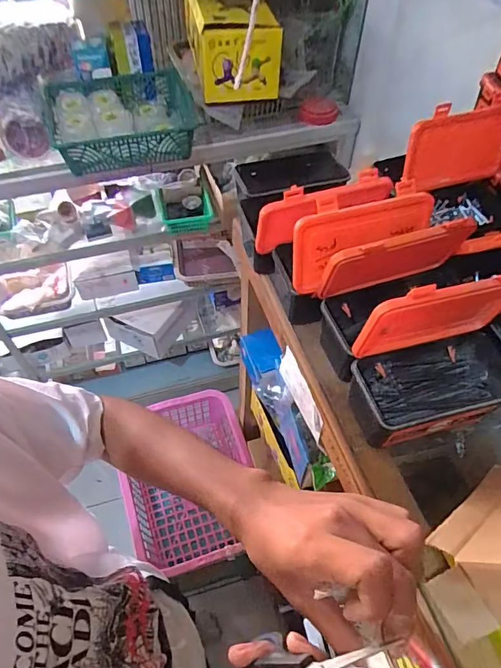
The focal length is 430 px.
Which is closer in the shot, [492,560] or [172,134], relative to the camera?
[492,560]

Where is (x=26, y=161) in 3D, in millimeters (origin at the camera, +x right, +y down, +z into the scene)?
(-474, -349, 956)

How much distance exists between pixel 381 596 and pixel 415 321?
0.255 m

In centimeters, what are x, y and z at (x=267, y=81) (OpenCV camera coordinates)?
(3.2, -50.4, 97.3)

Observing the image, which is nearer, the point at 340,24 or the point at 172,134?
the point at 172,134

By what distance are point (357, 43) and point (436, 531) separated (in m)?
1.106

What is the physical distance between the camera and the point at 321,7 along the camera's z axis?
1.046 metres

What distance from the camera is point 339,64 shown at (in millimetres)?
1140

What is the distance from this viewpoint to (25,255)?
1.123 meters

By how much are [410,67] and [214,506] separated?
3.149ft

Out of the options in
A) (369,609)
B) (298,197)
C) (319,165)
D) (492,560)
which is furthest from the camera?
(319,165)

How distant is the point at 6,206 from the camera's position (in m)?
1.110

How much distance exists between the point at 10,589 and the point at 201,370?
1508mm

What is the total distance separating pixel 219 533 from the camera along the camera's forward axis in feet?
3.368

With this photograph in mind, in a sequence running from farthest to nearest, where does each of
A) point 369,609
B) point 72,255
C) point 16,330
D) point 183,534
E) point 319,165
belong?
point 16,330 → point 72,255 → point 183,534 → point 319,165 → point 369,609

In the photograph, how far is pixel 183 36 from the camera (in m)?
1.152

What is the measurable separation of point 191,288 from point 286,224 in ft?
2.967

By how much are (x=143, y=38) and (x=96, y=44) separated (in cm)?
9.8

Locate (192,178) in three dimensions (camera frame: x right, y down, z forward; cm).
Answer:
(-15.8, -39.9, 121.5)

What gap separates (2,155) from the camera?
3.173 feet

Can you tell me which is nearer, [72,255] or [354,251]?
[354,251]

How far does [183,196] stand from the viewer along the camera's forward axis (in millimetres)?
1213

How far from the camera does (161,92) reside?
41.89 inches
